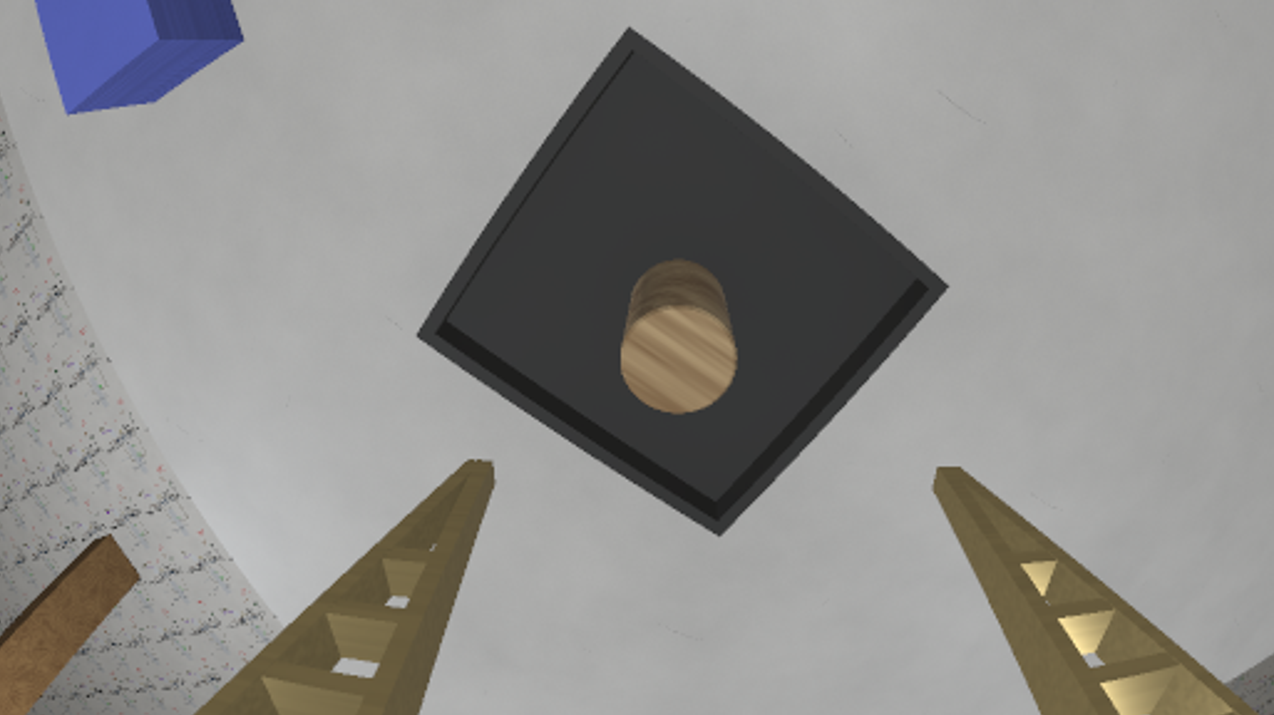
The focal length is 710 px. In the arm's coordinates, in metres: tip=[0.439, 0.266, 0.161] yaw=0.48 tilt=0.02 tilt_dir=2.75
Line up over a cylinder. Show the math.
Cylinder: pixel (679, 338)
Going straight down, the gripper lands at: (705, 339)
Offset right in the image ≈ -0.006 m
Offset up in the image ≈ 0.000 m
Image right, in the arm's axes = (cos(yaw), sin(yaw)) = (cos(0.48), sin(0.48)) = (0.887, 0.462)
Image up, in the arm's axes = (-sin(yaw), cos(yaw)) = (-0.462, 0.887)
Move = offset right × image right + offset up × image up = -0.006 × (0.887, 0.462) + 0.000 × (-0.462, 0.887) = (-0.005, -0.003) m
New position = tip + move = (0.439, 0.266) + (-0.005, -0.003) = (0.434, 0.263) m
Length of the move = √((-0.005)² + (-0.003)²) = 0.006 m
Lined up before the move (within 0.02 m)? 0.006 < 0.02, so yes
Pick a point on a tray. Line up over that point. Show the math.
Tray: pixel (701, 212)
Going straight down, the gripper lands at: (705, 339)
Offset right in the image ≈ 0.000 m
Offset up in the image ≈ 0.022 m
Image right, in the arm's axes = (cos(yaw), sin(yaw)) = (cos(0.48), sin(0.48)) = (0.887, 0.462)
Image up, in the arm's axes = (-sin(yaw), cos(yaw)) = (-0.462, 0.887)
Move = offset right × image right + offset up × image up = 0.000 × (0.887, 0.462) + 0.022 × (-0.462, 0.887) = (-0.010, 0.020) m
New position = tip + move = (0.439, 0.266) + (-0.010, 0.020) = (0.429, 0.286) m
Length of the move = √((-0.010)² + 0.020²) = 0.022 m
Lined up before the move (within 0.02 m)? 0.022 ≥ 0.02, so no
